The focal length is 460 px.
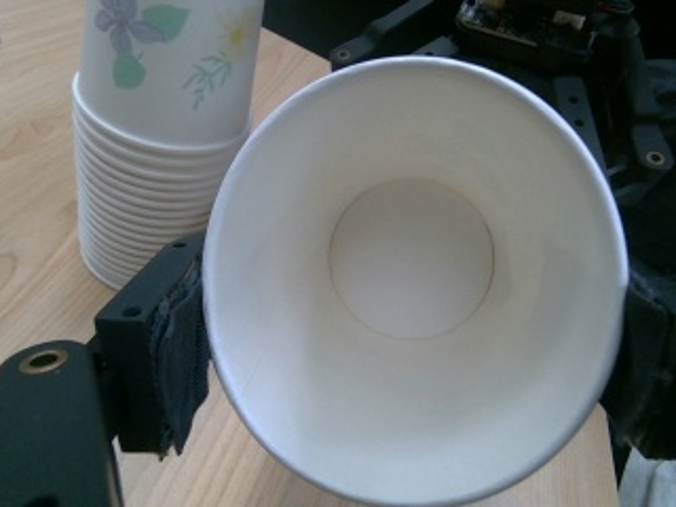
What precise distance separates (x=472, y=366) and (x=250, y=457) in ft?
0.445

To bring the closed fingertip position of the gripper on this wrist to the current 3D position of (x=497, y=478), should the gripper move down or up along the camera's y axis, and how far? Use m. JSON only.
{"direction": "down", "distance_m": 0.031}

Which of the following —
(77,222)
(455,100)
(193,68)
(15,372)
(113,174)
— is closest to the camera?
(15,372)

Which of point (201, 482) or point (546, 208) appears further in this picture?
point (201, 482)

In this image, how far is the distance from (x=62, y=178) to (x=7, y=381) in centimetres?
24.7

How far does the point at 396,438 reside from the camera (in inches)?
3.55

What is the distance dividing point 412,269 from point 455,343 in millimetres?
28

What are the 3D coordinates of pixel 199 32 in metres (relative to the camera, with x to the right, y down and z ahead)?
(-0.046, -0.073, 0.151)

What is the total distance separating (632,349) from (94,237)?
221mm

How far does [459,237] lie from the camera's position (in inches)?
5.34

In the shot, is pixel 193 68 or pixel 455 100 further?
pixel 193 68

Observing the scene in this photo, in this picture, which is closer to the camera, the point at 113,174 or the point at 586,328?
the point at 586,328

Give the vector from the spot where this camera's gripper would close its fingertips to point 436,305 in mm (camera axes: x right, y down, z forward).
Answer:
(20, 8, 26)

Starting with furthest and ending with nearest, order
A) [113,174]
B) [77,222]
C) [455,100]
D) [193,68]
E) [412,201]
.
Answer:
[77,222], [113,174], [193,68], [412,201], [455,100]

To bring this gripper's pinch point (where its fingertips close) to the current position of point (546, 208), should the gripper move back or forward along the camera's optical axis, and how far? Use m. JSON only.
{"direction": "back", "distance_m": 0.022}

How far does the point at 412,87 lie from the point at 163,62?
0.106m

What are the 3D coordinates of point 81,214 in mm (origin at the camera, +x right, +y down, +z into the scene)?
(-124, -19, 220)

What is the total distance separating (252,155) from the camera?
3.26 inches

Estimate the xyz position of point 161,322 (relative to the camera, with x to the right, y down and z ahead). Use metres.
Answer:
(-0.028, 0.011, 0.073)

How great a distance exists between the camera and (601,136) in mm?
157

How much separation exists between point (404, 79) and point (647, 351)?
0.062 metres

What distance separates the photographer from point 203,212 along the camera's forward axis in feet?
0.689

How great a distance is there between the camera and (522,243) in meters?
0.106

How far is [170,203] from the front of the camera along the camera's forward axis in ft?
0.647

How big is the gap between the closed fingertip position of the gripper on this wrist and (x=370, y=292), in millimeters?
33

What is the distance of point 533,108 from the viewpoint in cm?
7.6

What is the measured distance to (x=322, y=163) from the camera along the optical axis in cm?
10.3
